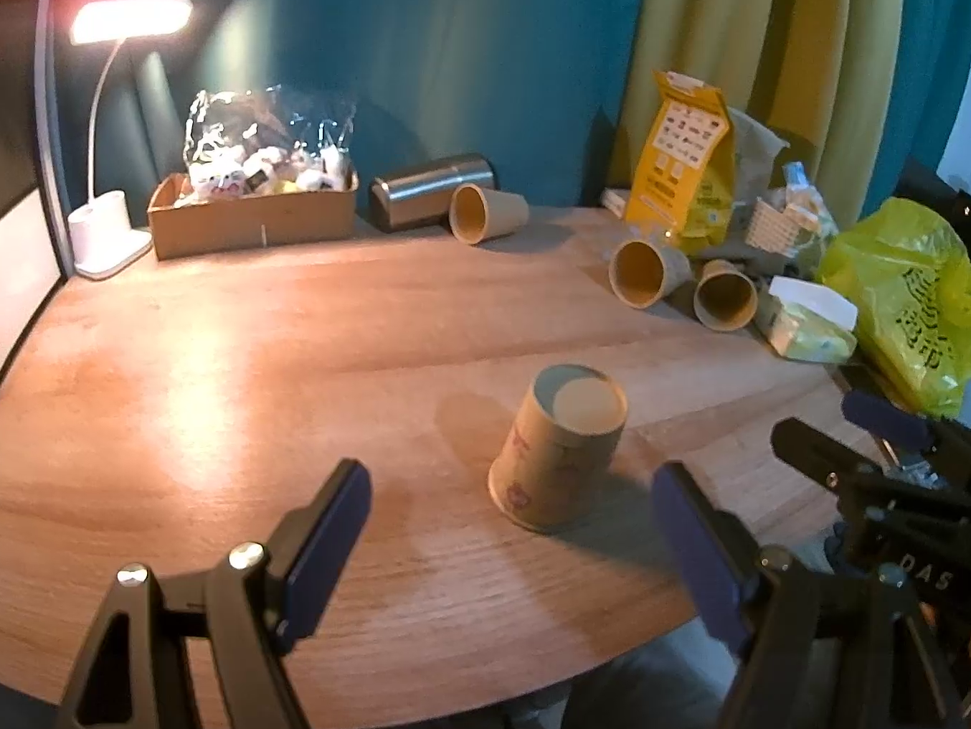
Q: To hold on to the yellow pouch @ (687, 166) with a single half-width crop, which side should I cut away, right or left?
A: Left.
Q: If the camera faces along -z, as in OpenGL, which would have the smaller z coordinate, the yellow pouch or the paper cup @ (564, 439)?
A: The yellow pouch.
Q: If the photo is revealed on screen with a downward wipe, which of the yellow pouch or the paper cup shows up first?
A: The yellow pouch.
